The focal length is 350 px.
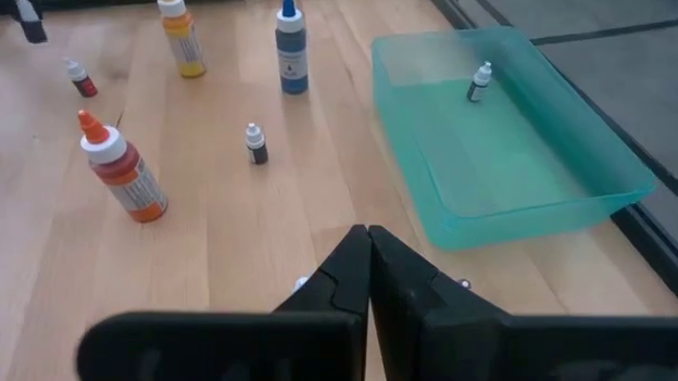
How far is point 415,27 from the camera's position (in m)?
0.547

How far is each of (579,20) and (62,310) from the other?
10.051ft

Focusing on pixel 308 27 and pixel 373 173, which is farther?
pixel 308 27

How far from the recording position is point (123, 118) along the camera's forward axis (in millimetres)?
409

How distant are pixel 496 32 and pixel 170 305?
46.4 centimetres

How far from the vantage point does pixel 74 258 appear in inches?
11.92

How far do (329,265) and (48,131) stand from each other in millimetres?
464

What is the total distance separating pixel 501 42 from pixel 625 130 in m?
1.741

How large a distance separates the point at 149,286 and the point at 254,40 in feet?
1.236

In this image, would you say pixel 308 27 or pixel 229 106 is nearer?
pixel 229 106

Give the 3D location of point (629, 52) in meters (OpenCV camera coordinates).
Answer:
(1.767, -0.838, 2.130)

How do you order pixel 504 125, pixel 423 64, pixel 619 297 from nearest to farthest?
pixel 619 297 < pixel 504 125 < pixel 423 64

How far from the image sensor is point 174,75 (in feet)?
1.510

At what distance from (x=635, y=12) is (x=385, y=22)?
2890 mm

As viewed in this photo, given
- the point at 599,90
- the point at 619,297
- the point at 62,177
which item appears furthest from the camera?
the point at 599,90

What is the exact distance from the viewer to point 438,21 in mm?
559

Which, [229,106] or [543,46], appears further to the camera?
[543,46]

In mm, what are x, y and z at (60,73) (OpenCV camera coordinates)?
(-372, -157, 459)

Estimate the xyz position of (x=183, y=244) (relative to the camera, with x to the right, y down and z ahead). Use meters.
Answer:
(-0.140, 0.049, 0.314)

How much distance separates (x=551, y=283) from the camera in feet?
0.989

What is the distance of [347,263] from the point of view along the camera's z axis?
3.07 inches

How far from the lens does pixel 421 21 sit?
558 mm

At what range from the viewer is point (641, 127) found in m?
1.727
